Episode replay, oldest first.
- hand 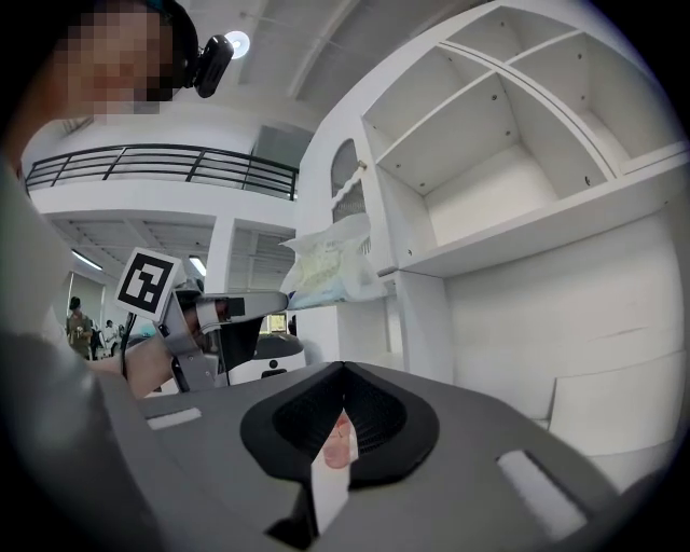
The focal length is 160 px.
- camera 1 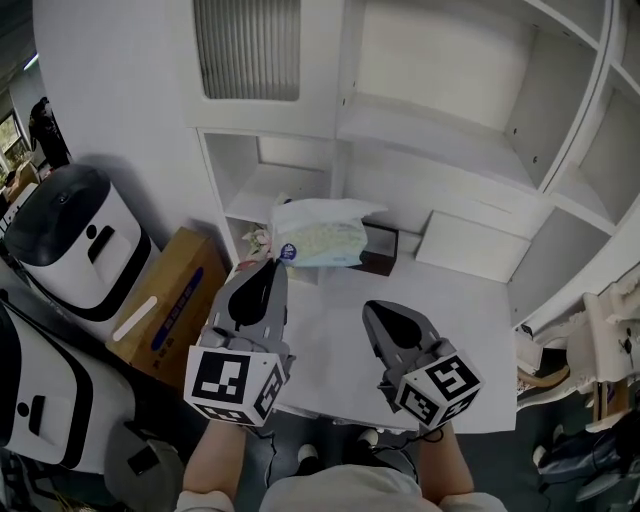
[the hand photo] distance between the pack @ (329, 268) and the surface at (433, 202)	538 mm
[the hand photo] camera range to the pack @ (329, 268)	177 mm
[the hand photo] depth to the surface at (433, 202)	514 mm
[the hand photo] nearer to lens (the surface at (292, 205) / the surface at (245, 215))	the surface at (245, 215)
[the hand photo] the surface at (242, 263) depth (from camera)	3096 mm
